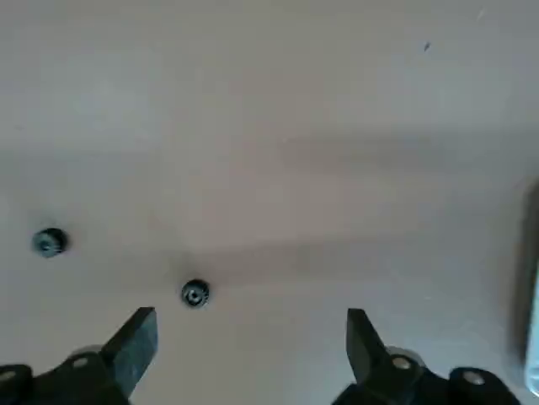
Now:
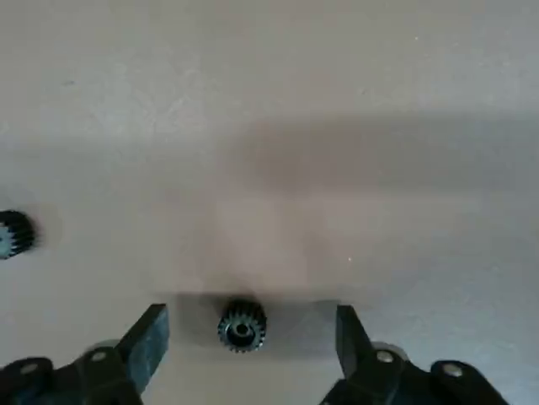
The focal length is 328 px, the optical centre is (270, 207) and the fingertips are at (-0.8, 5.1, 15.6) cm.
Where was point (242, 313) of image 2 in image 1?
[195, 286]
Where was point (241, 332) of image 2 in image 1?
[193, 298]
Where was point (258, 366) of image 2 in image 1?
[206, 316]
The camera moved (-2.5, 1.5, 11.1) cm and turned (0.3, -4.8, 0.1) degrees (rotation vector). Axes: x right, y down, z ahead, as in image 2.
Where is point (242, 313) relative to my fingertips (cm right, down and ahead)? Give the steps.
Match in image 1: (195, 286)
Lens distortion: small
With the camera's turn undone = (195, 286) rotated by (-0.3, 4.8, -0.1) degrees = (223, 287)
Parallax in y = 287 - 313 = -26 px
Pixels from centre = 287 - 207 = 80 px
Depth = (focal length × move down - pixels from centre × move ahead) / parallax = (328 × 1.5 - 80 × 11.1) / (-26) = (492 - 888) / (-26) = -396 / (-26) = 15.2 cm
Right of the camera = (x - centre x) × depth / focal length = (242 - 270) × 15.2 / 328 = -1.3 cm
Down from the camera = (y - centre y) × depth / focal length = (313 - 207) × 15.2 / 328 = 4.9 cm
From the fingertips = (right, down, depth) - fingertips = (-1.3, 4.9, 15.2) - (-0.8, 5.1, 15.6) = (-0.5, -0.2, -0.4) cm
Between the fingers? yes
